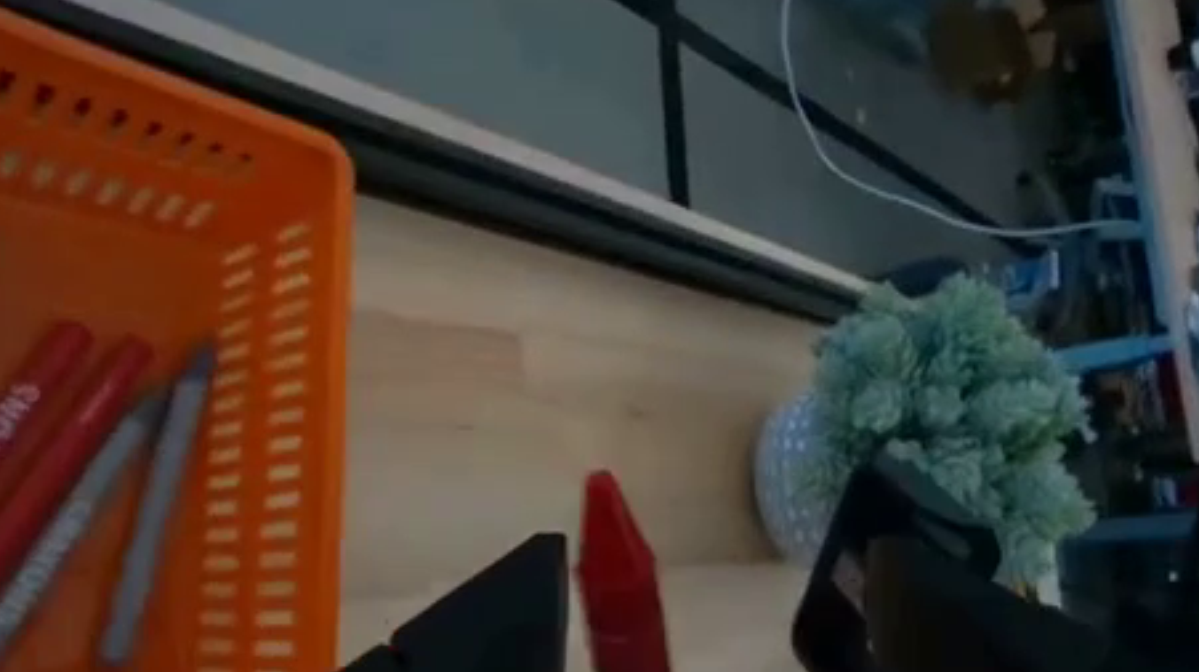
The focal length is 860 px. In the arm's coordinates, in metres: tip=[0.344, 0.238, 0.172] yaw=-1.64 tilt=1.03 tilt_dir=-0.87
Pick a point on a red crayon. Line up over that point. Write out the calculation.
Red crayon: pixel (618, 564)
Spot straight below the gripper: (166, 632)
Error right in the picture ≈ -0.036 m, after correcting for the viewing angle (in raw pixels, the point is right of the landing spot)
Error up in the picture ≈ -0.002 m
Picture right, in the arm's axes = (cos(yaw), sin(yaw)) = (cos(-1.64), sin(-1.64)) = (-0.069, -0.998)
Picture up, in the arm's axes = (-sin(yaw), cos(yaw)) = (0.998, -0.069)
Move = error right * picture right + error up * picture up = -0.036 * (-0.069, -0.998) + (-0.002) * (0.998, -0.069) = (0.000, 0.036) m
New position = tip + move = (0.344, 0.238) + (0.000, 0.036) = (0.344, 0.274) m
Length of the move = sqrt(0.000^2 + 0.036^2) = 0.036 m
Lined up before moving (within 0.02 m)? 0.036 >= 0.02, so no
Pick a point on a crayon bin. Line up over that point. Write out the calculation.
Crayon bin: pixel (160, 200)
Spot straight below the gripper: (166, 632)
Error right in the picture ≈ -0.024 m
Error up in the picture ≈ 0.109 m
Picture right, in the arm's axes = (cos(yaw), sin(yaw)) = (cos(-1.64), sin(-1.64)) = (-0.069, -0.998)
Picture up, in the arm's axes = (-sin(yaw), cos(yaw)) = (0.998, -0.069)
Move = error right * picture right + error up * picture up = -0.024 * (-0.069, -0.998) + 0.109 * (0.998, -0.069) = (0.110, 0.016) m
New position = tip + move = (0.344, 0.238) + (0.110, 0.016) = (0.454, 0.254) m
Length of the move = sqrt(0.110^2 + 0.016^2) = 0.111 m
Lined up before moving (within 0.02 m)? 0.111 >= 0.02, so no
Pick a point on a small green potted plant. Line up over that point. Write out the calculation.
Small green potted plant: pixel (942, 386)
Spot straight below the gripper: (166, 632)
Error right in the picture ≈ 0.238 m
Error up in the picture ≈ 0.104 m
Picture right, in the arm's axes = (cos(yaw), sin(yaw)) = (cos(-1.64), sin(-1.64)) = (-0.069, -0.998)
Picture up, in the arm's axes = (-sin(yaw), cos(yaw)) = (0.998, -0.069)
Move = error right * picture right + error up * picture up = 0.238 * (-0.069, -0.998) + 0.104 * (0.998, -0.069) = (0.087, -0.245) m
New position = tip + move = (0.344, 0.238) + (0.087, -0.245) = (0.431, -0.007) m
Length of the move = sqrt(0.087^2 + (-0.245)^2) = 0.260 m
Lined up before moving (within 0.02 m)? 0.260 >= 0.02, so no
